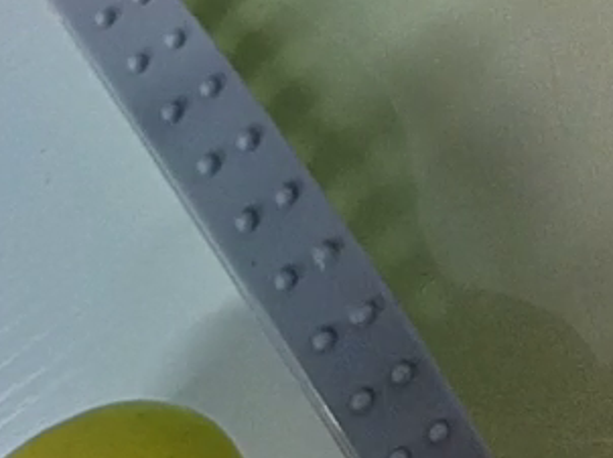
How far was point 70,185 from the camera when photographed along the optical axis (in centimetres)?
14.8

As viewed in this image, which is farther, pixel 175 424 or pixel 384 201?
pixel 384 201

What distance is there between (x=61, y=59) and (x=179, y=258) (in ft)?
0.182

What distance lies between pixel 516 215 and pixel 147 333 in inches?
3.33

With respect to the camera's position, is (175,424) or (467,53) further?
(467,53)

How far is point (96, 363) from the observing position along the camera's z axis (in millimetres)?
140

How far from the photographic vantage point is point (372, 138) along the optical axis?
0.500 ft

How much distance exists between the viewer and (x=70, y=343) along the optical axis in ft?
0.461

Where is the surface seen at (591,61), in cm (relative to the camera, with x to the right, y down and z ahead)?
(7.2, -4.1, 16.1)

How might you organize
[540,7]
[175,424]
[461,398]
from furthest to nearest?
[540,7]
[461,398]
[175,424]

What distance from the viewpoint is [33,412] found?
137 mm

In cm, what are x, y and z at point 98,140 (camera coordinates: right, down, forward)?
(-4.6, -2.0, 15.0)

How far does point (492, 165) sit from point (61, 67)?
10.1 centimetres

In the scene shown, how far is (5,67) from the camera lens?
0.499 ft

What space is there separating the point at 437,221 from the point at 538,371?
0.129ft

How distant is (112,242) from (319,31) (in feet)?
0.220

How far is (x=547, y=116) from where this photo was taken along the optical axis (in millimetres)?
157

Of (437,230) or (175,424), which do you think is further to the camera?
(437,230)

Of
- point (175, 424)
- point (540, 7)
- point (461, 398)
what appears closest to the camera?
point (175, 424)

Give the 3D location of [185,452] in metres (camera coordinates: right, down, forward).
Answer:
(-0.014, 0.026, 0.079)

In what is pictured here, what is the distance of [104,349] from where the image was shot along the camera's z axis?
14.1cm

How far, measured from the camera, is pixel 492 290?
14.8cm

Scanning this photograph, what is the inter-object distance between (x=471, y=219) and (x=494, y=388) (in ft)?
0.118
